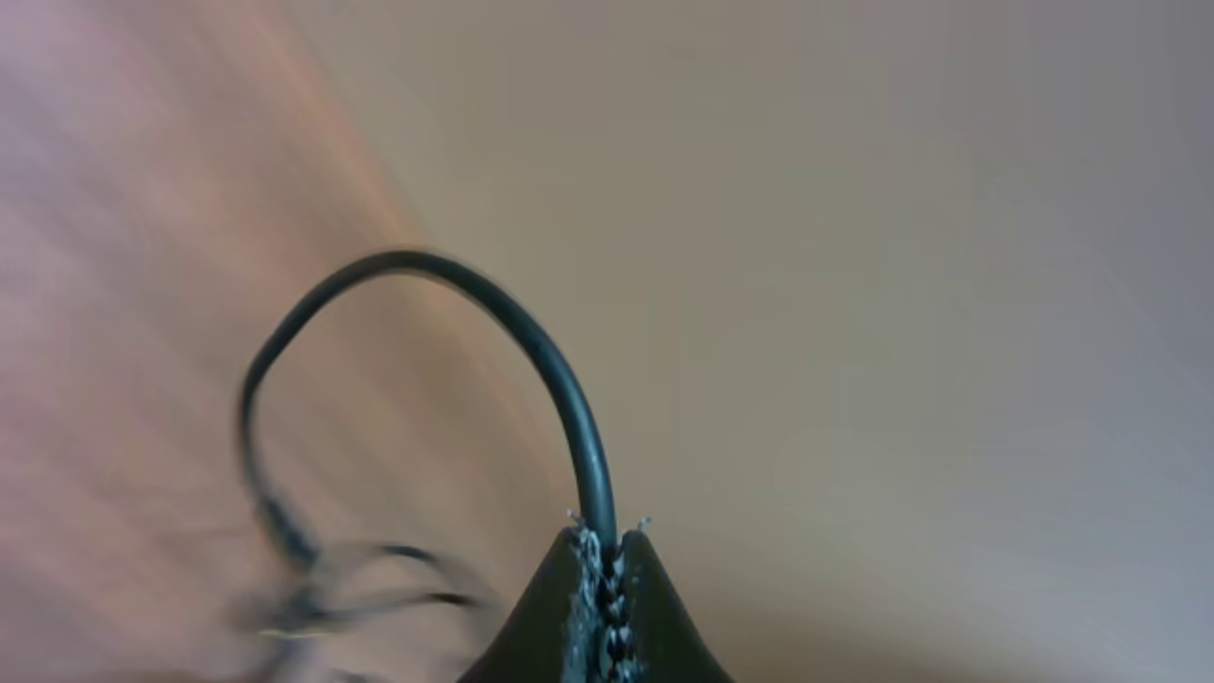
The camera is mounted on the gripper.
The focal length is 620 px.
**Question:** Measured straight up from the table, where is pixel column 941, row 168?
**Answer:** About 47.9 centimeters

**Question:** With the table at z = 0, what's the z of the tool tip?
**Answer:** About 40.1 centimeters

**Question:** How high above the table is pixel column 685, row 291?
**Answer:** About 26.9 centimeters

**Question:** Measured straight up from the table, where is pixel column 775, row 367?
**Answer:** About 32.4 centimeters

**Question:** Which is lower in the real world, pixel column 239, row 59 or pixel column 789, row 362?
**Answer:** Pixel column 239, row 59

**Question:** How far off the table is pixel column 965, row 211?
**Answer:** About 49.0 centimeters

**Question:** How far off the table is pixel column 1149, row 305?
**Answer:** About 59.9 centimeters

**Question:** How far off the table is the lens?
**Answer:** About 45.1 centimeters

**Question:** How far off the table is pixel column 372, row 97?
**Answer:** About 7.9 centimeters

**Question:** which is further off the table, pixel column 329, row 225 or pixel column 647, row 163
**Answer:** Pixel column 647, row 163

